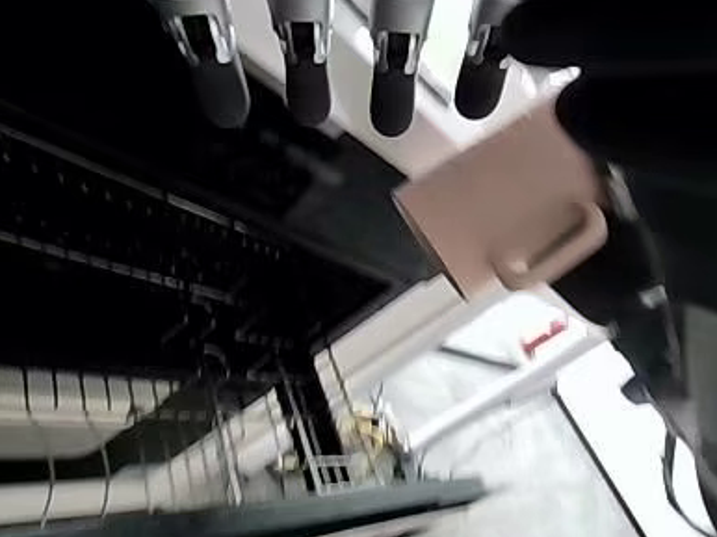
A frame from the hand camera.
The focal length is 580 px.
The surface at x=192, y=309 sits 55 centimeters from the camera.
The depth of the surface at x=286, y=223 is 49 centimeters.
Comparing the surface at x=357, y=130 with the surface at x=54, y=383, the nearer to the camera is the surface at x=357, y=130.
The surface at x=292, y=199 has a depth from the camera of 46 centimeters.
